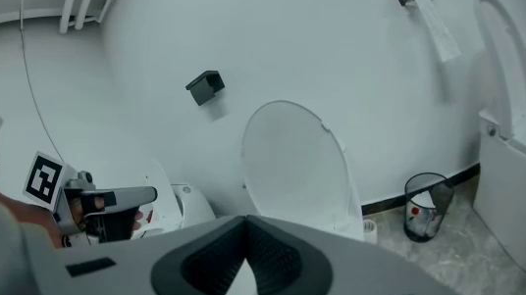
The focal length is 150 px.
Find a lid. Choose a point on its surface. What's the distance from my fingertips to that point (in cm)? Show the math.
Where the fingertips would meet: pixel (235, 212), depth ≈ 10.7 cm
Lid: pixel (296, 172), depth ≈ 45.3 cm
Ahead = object depth - fingertip depth = 45.3 - 10.7 = 34.6 cm
Right of the fingertips ≈ 17.2 cm
Down from the fingertips ≈ 4.1 cm
Distance = sqrt(ahead^2 + right^2 + down^2) = sqrt(34.6^2 + 17.2^2 + 4.1^2) = 38.9 cm
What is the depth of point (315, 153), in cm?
41.4
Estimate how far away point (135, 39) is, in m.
0.905
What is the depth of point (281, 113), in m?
0.448
